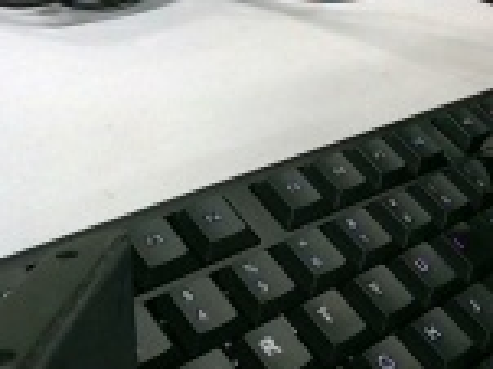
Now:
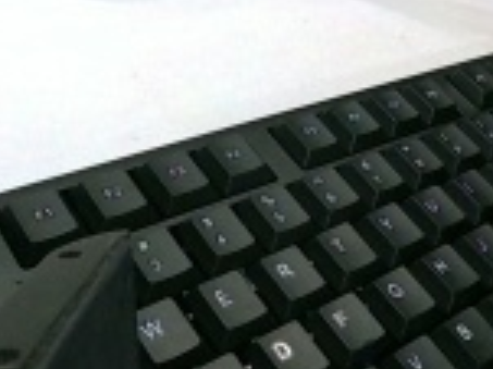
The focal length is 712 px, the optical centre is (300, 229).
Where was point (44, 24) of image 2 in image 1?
[14, 74]
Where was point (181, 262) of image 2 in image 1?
[159, 343]
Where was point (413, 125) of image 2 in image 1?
[399, 176]
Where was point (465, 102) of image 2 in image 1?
[452, 148]
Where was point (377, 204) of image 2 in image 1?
[364, 266]
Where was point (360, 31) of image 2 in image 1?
[342, 70]
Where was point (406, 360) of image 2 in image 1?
out of view
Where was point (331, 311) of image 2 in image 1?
out of view
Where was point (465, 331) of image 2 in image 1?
out of view
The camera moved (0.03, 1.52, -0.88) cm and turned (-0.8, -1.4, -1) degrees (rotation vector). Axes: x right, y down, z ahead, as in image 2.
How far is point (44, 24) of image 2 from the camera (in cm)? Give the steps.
Same point in image 1: (14, 74)
Lens distortion: small
With the camera's turn undone = (14, 74) rotated by (0.8, 1.4, 1) degrees = (36, 60)
Shift in y = 60 - 24 = 36 px
Pixels from centre = 60 - 229 = -169 px
Depth = (focal length * move down - pixels from centre * move ahead) / shift = (712 * 1.52 - (-169) * (-0.88)) / 36 = (1082.24 - 148.72) / 36 = 933.52 / 36 = 25.9 cm
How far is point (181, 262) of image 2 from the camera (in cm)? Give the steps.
Same point in image 1: (159, 343)
Lens distortion: small
With the camera's turn undone = (159, 343) rotated by (0.8, 1.4, 1) degrees = (175, 330)
Shift in y = 330 - 262 = 68 px
Pixels from centre = 330 - 229 = 101 px
Depth = (focal length * move down - pixels from centre * move ahead) / shift = (712 * 1.52 - 101 * (-0.88)) / 68 = (1082.24 - (-88.88)) / 68 = 1171.12 / 68 = 17.2 cm
